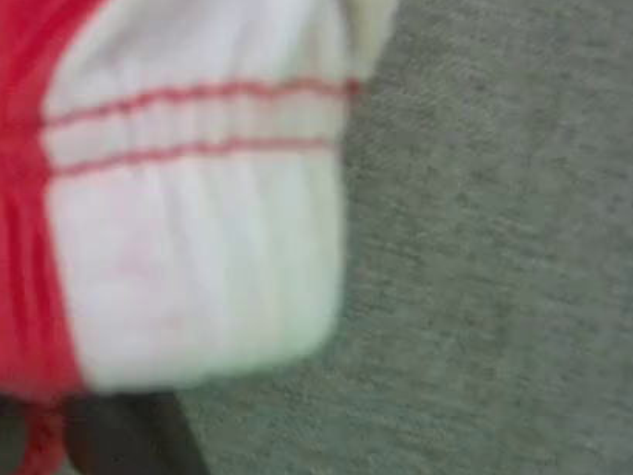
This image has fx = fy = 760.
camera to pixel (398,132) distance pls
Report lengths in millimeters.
116 mm.
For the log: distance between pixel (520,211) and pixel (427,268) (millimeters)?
15 mm.
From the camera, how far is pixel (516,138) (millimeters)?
121 mm.
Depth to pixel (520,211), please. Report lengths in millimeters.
122 mm.
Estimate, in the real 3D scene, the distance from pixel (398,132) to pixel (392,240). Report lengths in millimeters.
15 mm.
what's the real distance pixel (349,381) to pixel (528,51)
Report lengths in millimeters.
53 mm.
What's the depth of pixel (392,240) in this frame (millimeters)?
118 mm.
